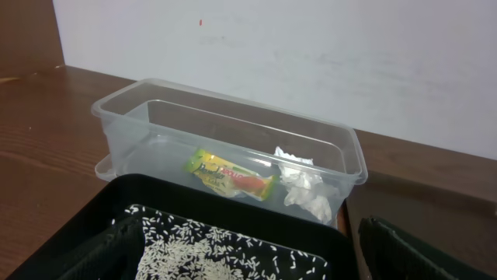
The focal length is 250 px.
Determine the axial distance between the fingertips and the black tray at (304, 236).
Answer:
About 13.5 centimetres.
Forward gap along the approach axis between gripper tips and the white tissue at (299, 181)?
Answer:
About 14.9 centimetres.
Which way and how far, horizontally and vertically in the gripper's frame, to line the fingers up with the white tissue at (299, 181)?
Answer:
Right: 5.2 centimetres, down: 8.4 centimetres.
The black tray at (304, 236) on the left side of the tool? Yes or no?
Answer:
No.
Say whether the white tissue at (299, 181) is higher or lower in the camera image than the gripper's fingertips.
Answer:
Higher.
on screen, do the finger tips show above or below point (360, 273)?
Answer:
Above.
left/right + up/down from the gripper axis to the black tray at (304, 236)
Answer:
Right: 6.1 centimetres, down: 14.7 centimetres.
